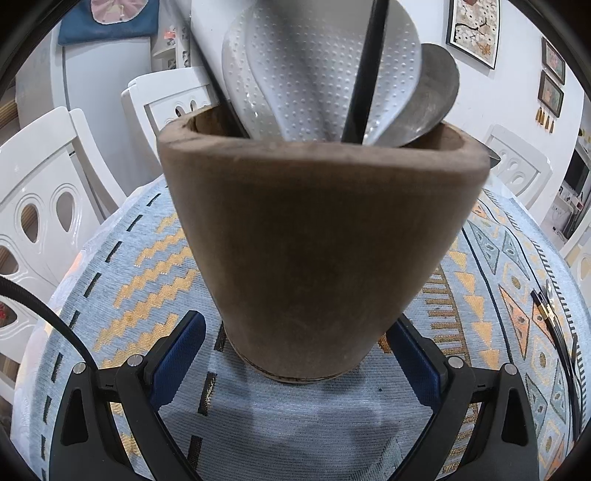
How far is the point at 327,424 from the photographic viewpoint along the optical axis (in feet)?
0.313

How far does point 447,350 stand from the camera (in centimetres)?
12.5

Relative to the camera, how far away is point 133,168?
338mm

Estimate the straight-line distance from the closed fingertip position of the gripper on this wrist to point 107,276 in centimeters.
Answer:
16.2

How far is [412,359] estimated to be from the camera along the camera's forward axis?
81 mm

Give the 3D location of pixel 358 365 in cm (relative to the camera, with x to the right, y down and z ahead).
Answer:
(3.8, 7.0, 12.2)

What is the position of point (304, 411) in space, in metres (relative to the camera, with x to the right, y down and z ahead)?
(0.005, 0.088, 0.101)

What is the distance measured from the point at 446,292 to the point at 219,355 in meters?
0.180

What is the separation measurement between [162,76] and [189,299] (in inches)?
18.24

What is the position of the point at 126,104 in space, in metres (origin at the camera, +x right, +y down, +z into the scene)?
(-0.289, -0.246, 0.246)

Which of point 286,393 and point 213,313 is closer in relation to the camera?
point 286,393

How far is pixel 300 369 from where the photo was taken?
0.298 feet

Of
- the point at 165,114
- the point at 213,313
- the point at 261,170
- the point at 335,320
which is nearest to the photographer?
the point at 261,170

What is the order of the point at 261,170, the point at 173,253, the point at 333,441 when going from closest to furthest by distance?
1. the point at 261,170
2. the point at 333,441
3. the point at 173,253

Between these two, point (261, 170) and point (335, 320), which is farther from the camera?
point (335, 320)

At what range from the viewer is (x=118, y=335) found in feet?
0.377

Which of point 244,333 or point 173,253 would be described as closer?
point 244,333

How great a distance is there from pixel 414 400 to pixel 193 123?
0.169m

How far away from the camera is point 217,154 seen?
3.1 cm

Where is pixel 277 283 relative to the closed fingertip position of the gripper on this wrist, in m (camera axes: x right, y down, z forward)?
(-0.004, -0.027, -0.082)

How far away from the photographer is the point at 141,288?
5.68 inches

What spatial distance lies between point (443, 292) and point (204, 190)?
0.194 metres

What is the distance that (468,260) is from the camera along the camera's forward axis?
7.45 inches

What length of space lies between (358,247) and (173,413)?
5.18 inches

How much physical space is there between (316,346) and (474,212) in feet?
1.161

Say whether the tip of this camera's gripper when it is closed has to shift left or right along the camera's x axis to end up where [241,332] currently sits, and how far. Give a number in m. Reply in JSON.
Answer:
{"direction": "left", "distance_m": 0.020}

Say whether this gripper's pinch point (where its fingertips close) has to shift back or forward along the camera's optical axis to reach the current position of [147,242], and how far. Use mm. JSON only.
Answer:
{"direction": "forward", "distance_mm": 46}
